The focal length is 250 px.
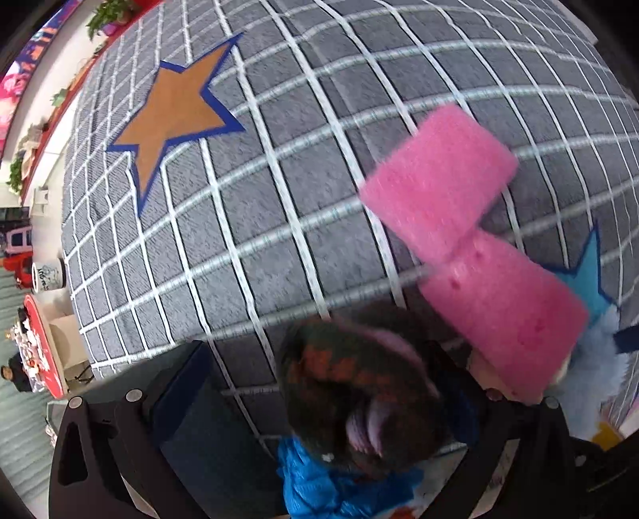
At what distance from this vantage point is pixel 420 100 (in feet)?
0.325

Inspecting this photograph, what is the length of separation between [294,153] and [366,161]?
0.122 ft

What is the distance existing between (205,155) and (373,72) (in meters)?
0.112

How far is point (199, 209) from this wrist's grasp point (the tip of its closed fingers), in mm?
100

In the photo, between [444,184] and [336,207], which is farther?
[336,207]

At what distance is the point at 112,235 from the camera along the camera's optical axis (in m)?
0.157

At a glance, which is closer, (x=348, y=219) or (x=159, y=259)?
(x=348, y=219)

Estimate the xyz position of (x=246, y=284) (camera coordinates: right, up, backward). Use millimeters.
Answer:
(-37, -7, -132)

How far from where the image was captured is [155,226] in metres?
0.144

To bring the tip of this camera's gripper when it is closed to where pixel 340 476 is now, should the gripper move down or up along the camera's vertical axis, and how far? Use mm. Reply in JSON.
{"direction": "down", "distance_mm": 49}

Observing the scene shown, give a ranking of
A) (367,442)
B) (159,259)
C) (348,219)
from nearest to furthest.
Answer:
(367,442), (348,219), (159,259)

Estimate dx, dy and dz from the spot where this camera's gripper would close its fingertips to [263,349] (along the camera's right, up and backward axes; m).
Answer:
(-0.028, -0.009, -0.003)

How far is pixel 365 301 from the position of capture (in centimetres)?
11.8

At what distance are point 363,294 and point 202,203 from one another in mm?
106

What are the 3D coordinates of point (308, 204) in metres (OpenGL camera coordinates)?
(-0.002, 0.034, -0.119)

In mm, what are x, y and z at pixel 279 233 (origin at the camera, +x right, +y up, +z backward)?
(-18, 20, -124)

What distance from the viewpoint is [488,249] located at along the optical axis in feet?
0.286

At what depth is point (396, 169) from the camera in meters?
0.097

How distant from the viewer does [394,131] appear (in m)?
0.105

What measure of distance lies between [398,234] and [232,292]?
0.307 ft

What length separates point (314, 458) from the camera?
74 mm

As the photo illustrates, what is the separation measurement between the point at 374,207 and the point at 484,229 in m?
0.059

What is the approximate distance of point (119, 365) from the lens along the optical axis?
0.176 meters

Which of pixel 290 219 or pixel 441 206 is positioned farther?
pixel 290 219

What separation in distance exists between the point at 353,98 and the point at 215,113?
0.086 m

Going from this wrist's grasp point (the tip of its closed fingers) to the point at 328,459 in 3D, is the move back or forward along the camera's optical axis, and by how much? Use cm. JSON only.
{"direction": "back", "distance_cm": 5.9}

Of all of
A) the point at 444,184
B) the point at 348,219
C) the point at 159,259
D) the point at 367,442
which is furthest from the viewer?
the point at 159,259
